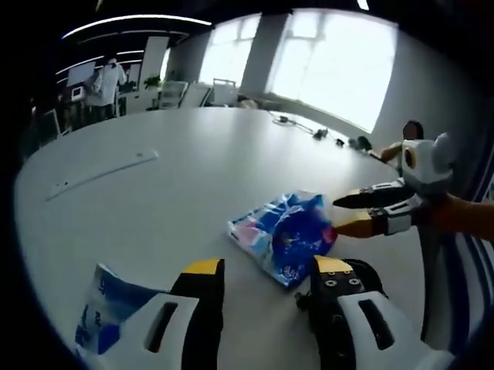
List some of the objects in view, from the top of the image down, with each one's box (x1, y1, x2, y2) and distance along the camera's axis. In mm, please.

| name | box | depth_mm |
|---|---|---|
| green potted plant | [144, 76, 161, 89] | 2081 |
| white chair | [211, 79, 237, 106] | 1802 |
| white chair | [159, 81, 188, 109] | 2226 |
| white chair | [180, 83, 211, 108] | 1239 |
| black cable | [266, 111, 343, 146] | 947 |
| blue plastic bag | [228, 192, 337, 288] | 183 |

